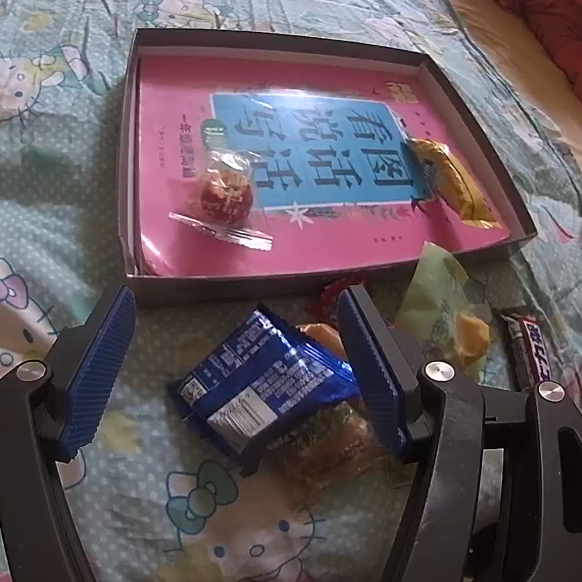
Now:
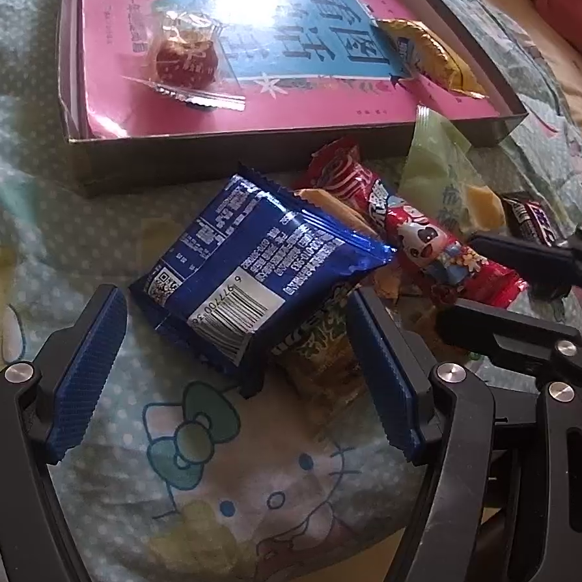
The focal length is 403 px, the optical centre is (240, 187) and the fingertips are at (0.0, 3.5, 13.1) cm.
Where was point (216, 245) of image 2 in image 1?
[235, 367]
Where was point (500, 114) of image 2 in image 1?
[508, 237]
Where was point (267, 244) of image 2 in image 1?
[271, 372]
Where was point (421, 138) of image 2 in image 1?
[421, 275]
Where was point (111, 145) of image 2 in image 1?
[160, 282]
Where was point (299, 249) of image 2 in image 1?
[295, 379]
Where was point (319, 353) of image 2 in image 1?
[304, 450]
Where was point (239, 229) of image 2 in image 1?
[253, 357]
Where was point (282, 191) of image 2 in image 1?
[291, 327]
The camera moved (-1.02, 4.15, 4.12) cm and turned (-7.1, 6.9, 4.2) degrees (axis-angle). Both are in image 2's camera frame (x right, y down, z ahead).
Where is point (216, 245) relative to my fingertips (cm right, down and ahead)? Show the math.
In image 1: (235, 367)
Lens distortion: too large to triangulate
Depth by eye ≈ 14.0 cm
Right of the camera = (x − centre x) × depth ÷ focal length = (216 − 240) × 14.0 ÷ 403 = -0.8 cm
Down from the camera = (y − centre y) × depth ÷ focal length = (245 − 187) × 14.0 ÷ 403 = 2.0 cm
From the fingertips = (right, down, depth) − fingertips = (-0.8, 2.0, 14.0) − (0.0, 3.5, 13.1) = (-0.8, -1.5, 0.9) cm
Between the fingers? maybe
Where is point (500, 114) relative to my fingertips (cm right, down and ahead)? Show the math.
In image 1: (508, 237)
Lens distortion: too large to triangulate
Depth by eye ≈ 25.7 cm
Right of the camera ≈ 19.9 cm
Down from the camera ≈ -5.6 cm
From the fingertips = (right, down, depth) − fingertips = (19.9, -5.6, 25.7) − (0.0, 3.5, 13.1) = (19.9, -9.1, 12.6) cm
Between the fingers? no
